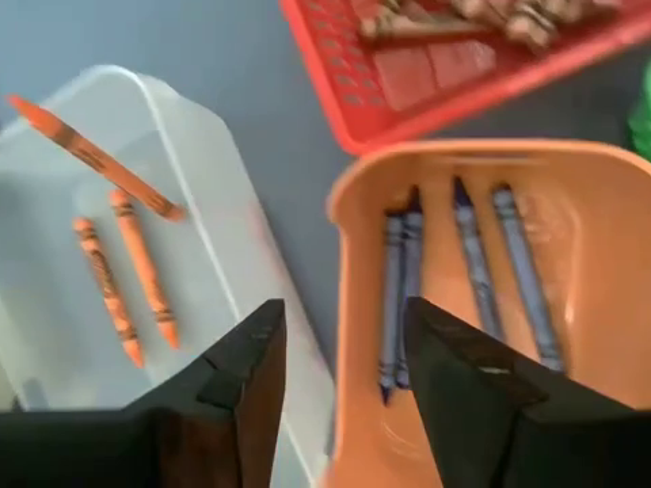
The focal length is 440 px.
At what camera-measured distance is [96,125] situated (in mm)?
186

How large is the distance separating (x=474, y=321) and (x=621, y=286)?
0.059m

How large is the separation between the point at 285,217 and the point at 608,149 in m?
0.134

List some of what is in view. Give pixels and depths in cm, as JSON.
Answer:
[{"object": "orange tray", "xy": [636, 217], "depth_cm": 13.9}]

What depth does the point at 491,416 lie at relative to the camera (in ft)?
0.220

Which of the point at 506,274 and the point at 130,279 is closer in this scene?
the point at 506,274

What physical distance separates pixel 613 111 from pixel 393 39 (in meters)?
0.088

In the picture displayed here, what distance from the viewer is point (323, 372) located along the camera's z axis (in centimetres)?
21.1

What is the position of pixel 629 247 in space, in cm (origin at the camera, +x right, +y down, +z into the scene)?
(10.0, 0.1, 14.7)

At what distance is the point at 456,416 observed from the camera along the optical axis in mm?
79

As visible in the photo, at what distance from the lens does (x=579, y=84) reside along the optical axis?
0.564 ft

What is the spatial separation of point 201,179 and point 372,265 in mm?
78

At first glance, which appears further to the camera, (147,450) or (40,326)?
(40,326)

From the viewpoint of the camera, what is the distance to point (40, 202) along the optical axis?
230 millimetres

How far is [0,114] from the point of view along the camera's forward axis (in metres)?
0.248

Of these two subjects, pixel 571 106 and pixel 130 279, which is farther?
pixel 130 279

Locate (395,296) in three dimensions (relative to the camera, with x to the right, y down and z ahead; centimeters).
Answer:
(3.1, 2.3, 19.8)

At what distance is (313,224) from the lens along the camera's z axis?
0.211 metres
